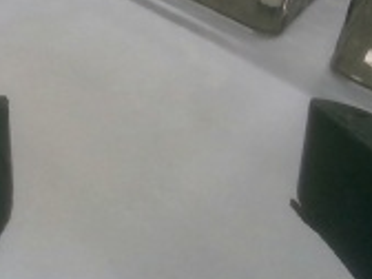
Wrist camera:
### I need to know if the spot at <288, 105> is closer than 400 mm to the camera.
yes

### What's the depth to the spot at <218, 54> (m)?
0.292

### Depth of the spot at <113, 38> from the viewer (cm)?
29.7

